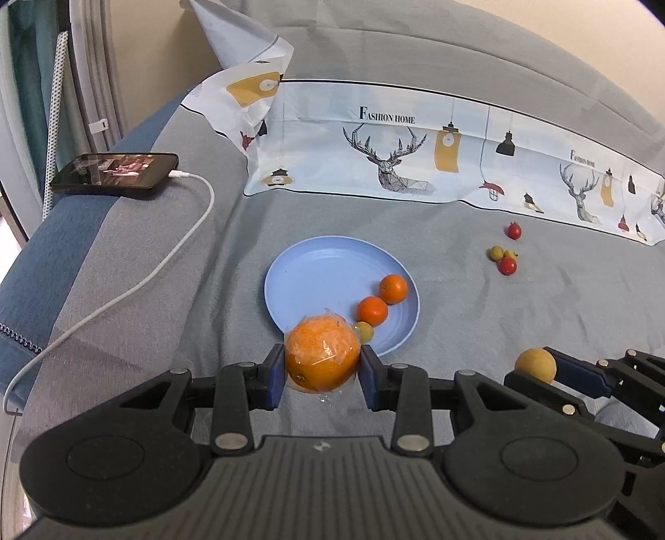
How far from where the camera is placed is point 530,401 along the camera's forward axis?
0.230 ft

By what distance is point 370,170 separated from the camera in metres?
0.633

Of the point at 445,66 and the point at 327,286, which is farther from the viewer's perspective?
the point at 445,66

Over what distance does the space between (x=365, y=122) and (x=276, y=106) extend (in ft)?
0.638

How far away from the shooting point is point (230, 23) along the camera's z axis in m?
0.446

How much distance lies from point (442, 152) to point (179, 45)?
75.8cm

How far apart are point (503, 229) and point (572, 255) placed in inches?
7.67

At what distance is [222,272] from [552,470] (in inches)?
16.26

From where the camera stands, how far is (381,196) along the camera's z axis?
0.574 meters

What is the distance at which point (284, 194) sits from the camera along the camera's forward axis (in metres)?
0.542

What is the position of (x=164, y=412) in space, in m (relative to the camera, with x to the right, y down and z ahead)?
(-0.041, 0.035, 0.066)

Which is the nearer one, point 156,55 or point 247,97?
point 247,97

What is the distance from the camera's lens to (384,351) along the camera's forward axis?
0.342m

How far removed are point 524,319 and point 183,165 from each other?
0.525 m

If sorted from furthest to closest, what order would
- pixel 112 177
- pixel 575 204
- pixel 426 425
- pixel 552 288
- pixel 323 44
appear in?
1. pixel 575 204
2. pixel 323 44
3. pixel 552 288
4. pixel 112 177
5. pixel 426 425

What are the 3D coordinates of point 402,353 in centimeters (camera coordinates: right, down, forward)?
(9.4, 9.1, 35.4)

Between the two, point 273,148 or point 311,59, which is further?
point 273,148

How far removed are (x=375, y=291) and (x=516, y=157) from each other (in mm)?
582

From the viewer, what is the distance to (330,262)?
0.433 m

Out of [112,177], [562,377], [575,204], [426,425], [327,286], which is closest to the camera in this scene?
[426,425]

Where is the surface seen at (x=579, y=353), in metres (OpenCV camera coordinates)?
(0.408, 0.122, 0.359)

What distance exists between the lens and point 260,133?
61.3 centimetres

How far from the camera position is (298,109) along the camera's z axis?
58.8 centimetres
